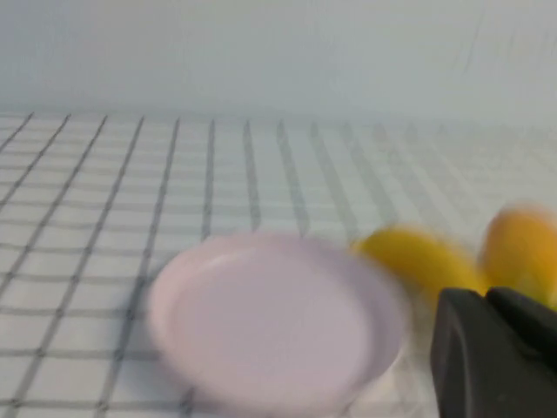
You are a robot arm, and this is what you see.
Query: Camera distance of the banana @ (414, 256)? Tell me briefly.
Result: 437 mm, roughly.
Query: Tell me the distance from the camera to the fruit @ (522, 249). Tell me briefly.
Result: I'd say 407 mm.
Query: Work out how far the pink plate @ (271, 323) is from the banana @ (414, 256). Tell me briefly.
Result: roughly 137 mm
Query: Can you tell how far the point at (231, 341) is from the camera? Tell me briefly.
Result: I'd say 365 mm.
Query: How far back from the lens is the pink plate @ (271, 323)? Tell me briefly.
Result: Estimated at 386 mm.
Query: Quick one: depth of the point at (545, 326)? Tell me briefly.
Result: The camera is 92 mm from the point at (545, 326).
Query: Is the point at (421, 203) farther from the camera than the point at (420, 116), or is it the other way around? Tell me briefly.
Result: Probably the point at (420, 116).
